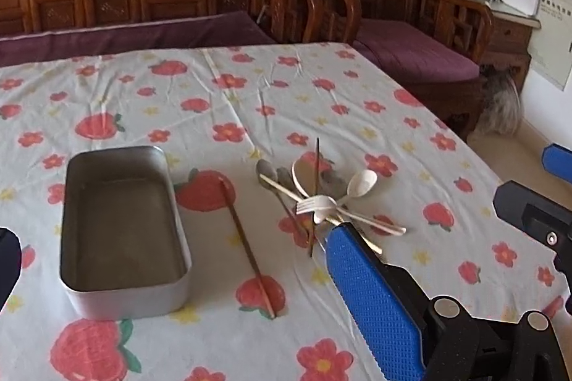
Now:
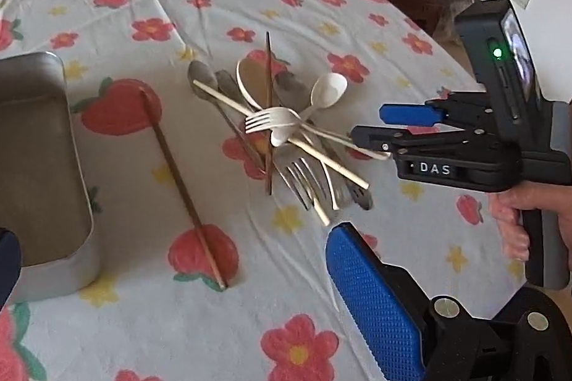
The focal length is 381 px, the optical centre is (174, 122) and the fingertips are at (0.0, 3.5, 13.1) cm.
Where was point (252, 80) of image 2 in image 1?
[303, 176]
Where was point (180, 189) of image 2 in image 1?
[247, 251]
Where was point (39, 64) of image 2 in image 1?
[146, 155]
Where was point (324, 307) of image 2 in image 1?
[344, 336]
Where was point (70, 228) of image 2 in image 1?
[166, 271]
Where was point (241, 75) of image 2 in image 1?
[295, 171]
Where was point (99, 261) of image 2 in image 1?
[186, 295]
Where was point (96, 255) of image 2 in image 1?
[185, 292]
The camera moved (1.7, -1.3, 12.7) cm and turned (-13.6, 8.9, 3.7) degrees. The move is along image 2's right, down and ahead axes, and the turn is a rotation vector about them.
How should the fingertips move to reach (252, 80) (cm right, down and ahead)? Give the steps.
Match in image 1: (303, 176)
Lens distortion: too large to triangulate
Estimated depth ≈ 36.3 cm
Right of the camera ≈ 7.6 cm
Down from the camera ≈ -4.1 cm
Offset = (right, down, depth) − fingertips = (7.6, -4.1, 36.3) − (0.0, 3.5, 13.1) = (7.6, -7.6, 23.2) cm
Between the fingers? no
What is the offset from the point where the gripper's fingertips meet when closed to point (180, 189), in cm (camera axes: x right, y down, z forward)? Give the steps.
Match in image 1: (247, 251)
Lens distortion: too large to triangulate
Estimated depth ≈ 29.7 cm
Right of the camera = (x − centre x) × depth / focal length = (180 − 174) × 29.7 / 381 = 0.5 cm
Down from the camera = (y − centre y) × depth / focal length = (189 − 122) × 29.7 / 381 = 5.2 cm
Offset = (right, down, depth) − fingertips = (0.5, 5.2, 29.7) − (0.0, 3.5, 13.1) = (0.5, 1.7, 16.6) cm
Between the fingers? no
